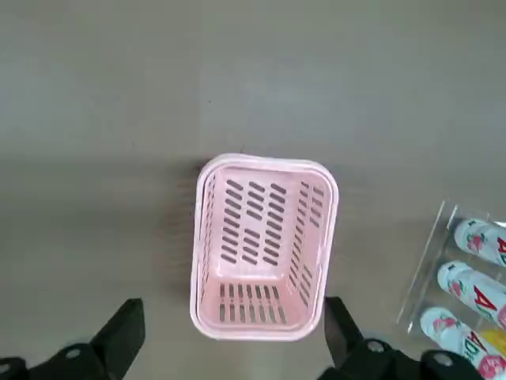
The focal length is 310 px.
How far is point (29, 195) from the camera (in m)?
0.537
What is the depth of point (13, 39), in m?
0.490
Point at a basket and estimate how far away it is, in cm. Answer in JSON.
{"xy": [261, 246], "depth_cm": 59.8}
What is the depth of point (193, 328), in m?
0.618
